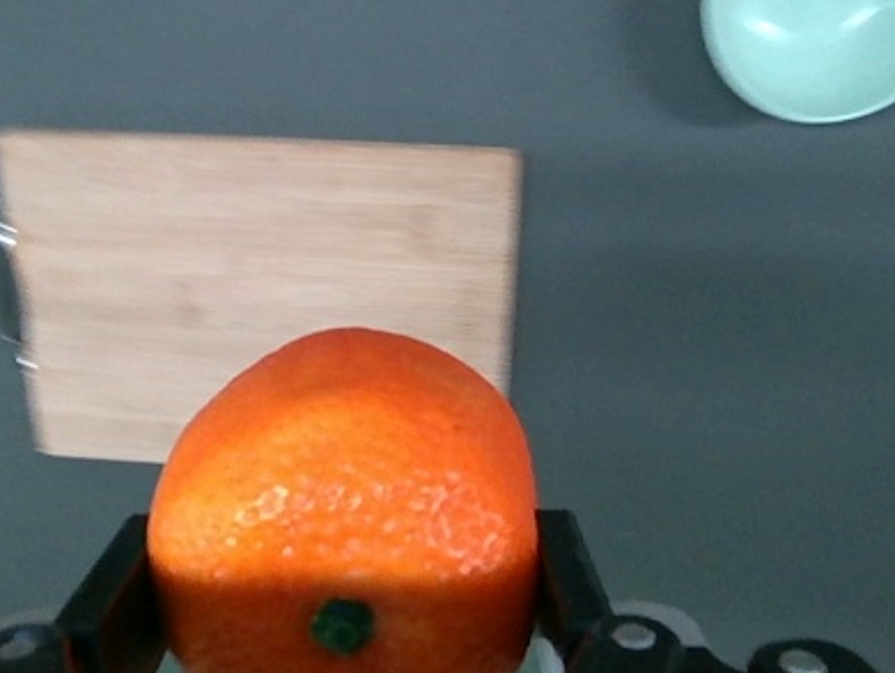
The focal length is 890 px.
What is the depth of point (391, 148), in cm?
55.0
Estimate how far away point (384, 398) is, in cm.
14.2
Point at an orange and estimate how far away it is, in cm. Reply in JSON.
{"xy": [343, 547], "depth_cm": 12.9}
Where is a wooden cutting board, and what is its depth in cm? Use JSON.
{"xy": [175, 256], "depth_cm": 58.4}
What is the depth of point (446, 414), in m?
0.143
